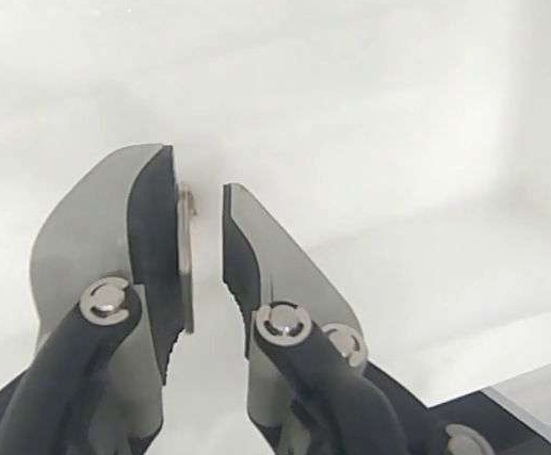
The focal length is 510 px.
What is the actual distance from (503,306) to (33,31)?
0.482ft

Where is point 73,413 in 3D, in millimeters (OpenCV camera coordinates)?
(-30, 28, 73)

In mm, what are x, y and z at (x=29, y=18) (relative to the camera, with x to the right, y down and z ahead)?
(-52, -45, 100)

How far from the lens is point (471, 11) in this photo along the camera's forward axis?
136mm

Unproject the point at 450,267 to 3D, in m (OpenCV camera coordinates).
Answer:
(0.052, 0.012, 0.161)

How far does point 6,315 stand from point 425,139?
13.6 centimetres

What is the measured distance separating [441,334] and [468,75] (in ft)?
0.24

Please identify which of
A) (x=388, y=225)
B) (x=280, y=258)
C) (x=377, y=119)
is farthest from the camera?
(x=388, y=225)

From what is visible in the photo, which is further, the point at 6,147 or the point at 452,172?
the point at 452,172

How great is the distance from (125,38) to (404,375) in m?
0.22

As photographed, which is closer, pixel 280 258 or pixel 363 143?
pixel 280 258

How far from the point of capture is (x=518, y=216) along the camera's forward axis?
0.568 ft

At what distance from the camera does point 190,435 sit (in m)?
0.24

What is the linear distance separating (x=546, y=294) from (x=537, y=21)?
0.256 ft

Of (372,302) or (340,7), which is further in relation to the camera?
(372,302)

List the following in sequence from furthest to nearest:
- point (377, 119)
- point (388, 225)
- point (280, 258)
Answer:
point (388, 225) → point (377, 119) → point (280, 258)

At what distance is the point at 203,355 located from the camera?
19.9 centimetres

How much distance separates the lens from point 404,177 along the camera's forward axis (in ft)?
0.53

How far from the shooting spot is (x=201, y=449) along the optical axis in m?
0.25

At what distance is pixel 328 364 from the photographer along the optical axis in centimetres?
8.5

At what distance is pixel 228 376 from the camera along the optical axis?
221 millimetres

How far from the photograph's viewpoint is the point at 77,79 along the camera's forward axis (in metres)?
0.11
